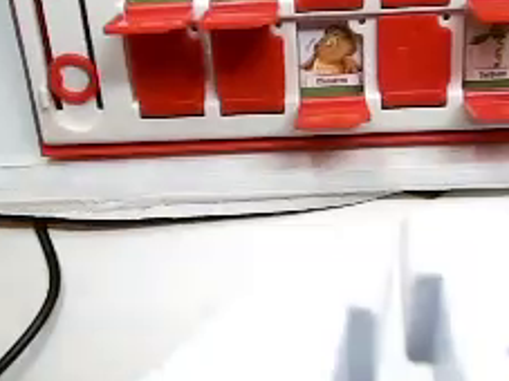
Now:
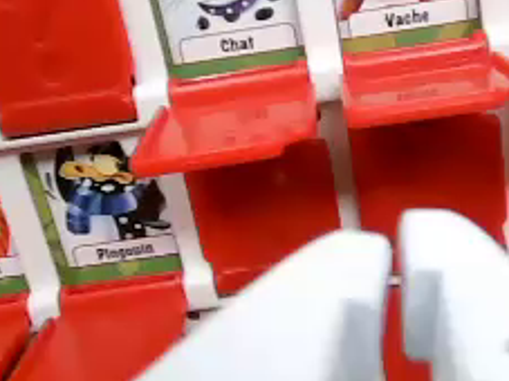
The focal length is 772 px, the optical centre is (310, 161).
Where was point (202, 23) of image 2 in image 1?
out of view
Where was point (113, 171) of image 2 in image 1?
out of view
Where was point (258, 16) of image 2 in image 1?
out of view
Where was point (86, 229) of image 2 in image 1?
out of view
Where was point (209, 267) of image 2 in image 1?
out of view
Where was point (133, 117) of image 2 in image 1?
out of view
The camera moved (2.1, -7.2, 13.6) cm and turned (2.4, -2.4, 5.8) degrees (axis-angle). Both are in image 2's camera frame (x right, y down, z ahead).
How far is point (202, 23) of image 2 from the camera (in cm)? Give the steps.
Same point in image 1: out of view, so can't triangulate
Depth ≈ 14.0 cm
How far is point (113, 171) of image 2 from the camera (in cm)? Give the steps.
Same point in image 1: out of view, so can't triangulate
Depth ≈ 15.4 cm
